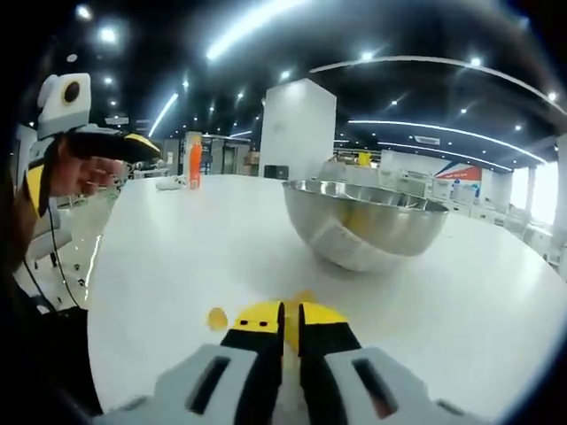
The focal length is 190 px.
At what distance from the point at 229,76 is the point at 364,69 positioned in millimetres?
2592

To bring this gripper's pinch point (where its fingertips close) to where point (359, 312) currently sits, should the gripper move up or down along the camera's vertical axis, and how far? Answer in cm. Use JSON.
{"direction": "down", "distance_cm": 3.6}

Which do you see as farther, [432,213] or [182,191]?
[182,191]

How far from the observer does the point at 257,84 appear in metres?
3.272

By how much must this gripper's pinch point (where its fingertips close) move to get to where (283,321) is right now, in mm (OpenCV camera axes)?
(-16, 6, -33)

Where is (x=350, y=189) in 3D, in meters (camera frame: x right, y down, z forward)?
(0.099, -0.041, 0.303)

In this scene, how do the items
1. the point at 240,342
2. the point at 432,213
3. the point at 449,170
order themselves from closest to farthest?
the point at 240,342, the point at 432,213, the point at 449,170

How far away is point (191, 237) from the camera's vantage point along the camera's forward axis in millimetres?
273

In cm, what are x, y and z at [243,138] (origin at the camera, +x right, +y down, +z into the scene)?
(-166.2, -260.7, 589.9)

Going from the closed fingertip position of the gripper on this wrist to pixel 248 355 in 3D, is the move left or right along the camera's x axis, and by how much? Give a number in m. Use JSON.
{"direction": "left", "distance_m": 0.028}

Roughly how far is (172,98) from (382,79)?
15.729 ft

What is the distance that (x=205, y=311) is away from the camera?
0.133 meters

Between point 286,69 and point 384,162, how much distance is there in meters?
6.195

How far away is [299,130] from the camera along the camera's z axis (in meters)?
2.900

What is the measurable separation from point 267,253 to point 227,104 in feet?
17.351

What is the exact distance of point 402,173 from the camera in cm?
204.3

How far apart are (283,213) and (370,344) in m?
0.392

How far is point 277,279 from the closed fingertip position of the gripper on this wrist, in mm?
78

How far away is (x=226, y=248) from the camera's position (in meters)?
0.258

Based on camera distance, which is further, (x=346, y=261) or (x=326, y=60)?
(x=326, y=60)

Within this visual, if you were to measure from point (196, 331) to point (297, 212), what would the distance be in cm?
13.7

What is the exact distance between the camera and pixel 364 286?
192 millimetres

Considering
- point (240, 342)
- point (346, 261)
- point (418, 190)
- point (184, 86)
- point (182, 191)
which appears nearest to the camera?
point (240, 342)

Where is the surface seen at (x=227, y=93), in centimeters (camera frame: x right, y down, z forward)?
(-153.7, -289.2, 359.1)

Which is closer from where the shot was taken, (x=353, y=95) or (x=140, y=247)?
(x=140, y=247)

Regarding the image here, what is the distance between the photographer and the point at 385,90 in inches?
112.24

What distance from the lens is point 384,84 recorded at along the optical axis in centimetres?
264.7
